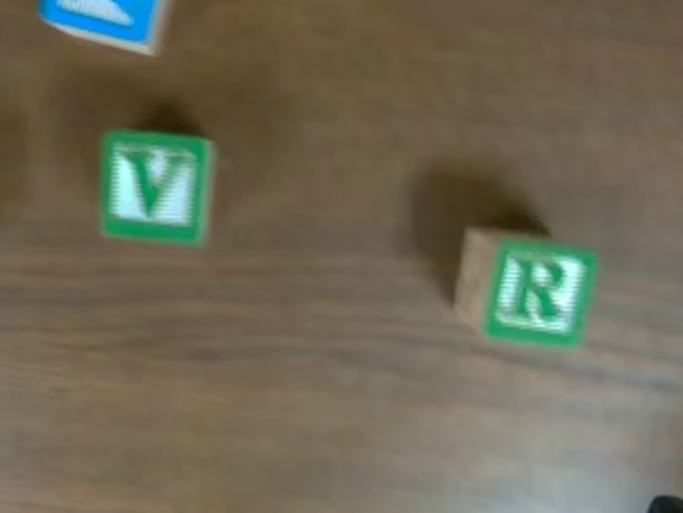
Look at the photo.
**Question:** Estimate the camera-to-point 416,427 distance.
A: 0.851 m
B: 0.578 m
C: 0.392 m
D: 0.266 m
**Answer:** D: 0.266 m

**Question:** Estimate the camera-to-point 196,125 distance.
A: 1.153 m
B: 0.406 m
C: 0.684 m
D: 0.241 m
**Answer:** D: 0.241 m

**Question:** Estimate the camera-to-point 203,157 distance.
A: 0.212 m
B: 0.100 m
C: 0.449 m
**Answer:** A: 0.212 m

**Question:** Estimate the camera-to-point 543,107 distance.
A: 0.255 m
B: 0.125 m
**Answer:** A: 0.255 m

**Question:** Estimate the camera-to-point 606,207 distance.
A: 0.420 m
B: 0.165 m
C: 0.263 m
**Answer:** C: 0.263 m

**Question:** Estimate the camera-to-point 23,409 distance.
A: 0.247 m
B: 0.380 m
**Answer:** A: 0.247 m

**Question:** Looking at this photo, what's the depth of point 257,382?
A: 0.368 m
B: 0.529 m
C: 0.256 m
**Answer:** C: 0.256 m

